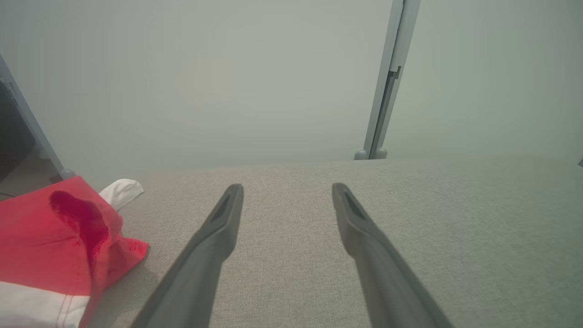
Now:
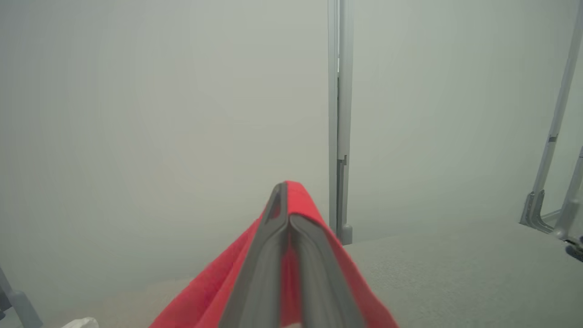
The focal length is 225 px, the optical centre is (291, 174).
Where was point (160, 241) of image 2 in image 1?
[196, 137]
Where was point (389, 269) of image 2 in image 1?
[432, 179]
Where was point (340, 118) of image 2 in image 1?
[402, 18]
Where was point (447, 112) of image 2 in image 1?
[532, 30]
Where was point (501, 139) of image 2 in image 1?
out of view
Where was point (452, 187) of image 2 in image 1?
[509, 125]
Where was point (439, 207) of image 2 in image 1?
[487, 145]
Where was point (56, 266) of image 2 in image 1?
[102, 150]
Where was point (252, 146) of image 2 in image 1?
[296, 41]
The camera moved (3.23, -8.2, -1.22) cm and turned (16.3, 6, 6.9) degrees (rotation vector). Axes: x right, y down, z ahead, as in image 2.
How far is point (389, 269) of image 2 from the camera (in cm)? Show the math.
In image 1: (432, 179)
Lens distortion: small
With the camera's turn undone = (432, 179) rotated by (-16.3, -6, -6.9) degrees = (409, 227)
Parallax in y = 227 − 269 = -42 px
Pixels from centre = 227 − 174 = 53 px
Depth = (focal length × move down − pixels from centre × move ahead) ÷ parallax = (225 × (-8.2) − 53 × (-1.22)) ÷ (-42) = (-1845 − (-64.66)) ÷ (-42) = -1780.34 ÷ (-42) = 42.4 cm
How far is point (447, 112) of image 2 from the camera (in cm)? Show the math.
In image 1: (532, 30)
Lens distortion: too large to triangulate
Depth by eye ≈ 77.0 cm
